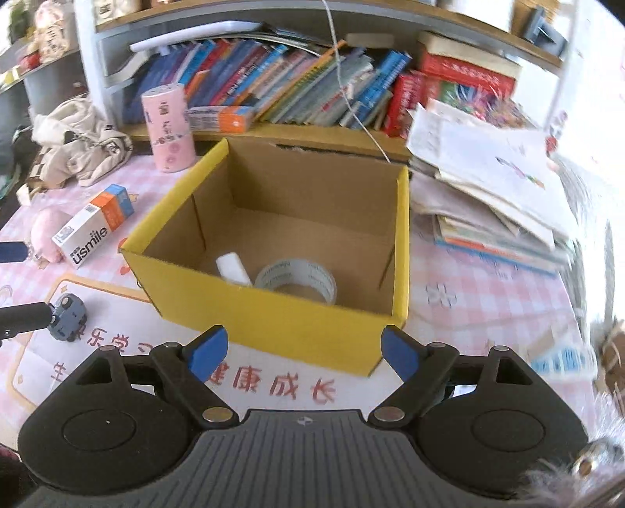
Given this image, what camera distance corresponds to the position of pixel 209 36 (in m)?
0.445

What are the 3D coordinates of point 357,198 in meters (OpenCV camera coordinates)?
(0.073, -0.081, 0.375)

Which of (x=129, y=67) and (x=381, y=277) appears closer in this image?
(x=381, y=277)

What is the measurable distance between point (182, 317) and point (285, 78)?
48.4 centimetres

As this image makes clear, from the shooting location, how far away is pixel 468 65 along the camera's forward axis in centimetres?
40.6

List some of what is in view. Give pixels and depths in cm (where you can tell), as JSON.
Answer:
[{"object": "pink plush", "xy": [47, 231]}, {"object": "crumpled cloth bag", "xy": [78, 145], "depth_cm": 47.6}, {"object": "orange-and-white toothbrush carton", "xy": [96, 227], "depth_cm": 37.0}, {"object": "pink cylinder", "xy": [168, 129], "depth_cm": 45.1}, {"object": "open yellow cardboard box", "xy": [274, 328], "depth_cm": 24.3}, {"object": "small grey toy car", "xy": [68, 317], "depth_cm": 27.1}]

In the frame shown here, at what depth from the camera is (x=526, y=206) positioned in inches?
11.92

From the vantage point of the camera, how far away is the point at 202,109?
21.51 inches

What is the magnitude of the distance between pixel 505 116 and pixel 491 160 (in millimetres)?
168

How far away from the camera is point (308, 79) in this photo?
1.618ft

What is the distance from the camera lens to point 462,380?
7.4 centimetres

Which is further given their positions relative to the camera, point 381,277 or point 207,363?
point 381,277

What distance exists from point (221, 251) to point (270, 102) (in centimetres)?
35.2

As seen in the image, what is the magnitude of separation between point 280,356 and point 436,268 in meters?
0.244

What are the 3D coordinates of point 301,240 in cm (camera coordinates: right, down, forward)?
(0.0, -2.8, 40.3)

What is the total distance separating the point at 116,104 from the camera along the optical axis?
1.735 ft

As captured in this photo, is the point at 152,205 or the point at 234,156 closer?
the point at 234,156

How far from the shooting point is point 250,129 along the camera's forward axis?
55.2 cm
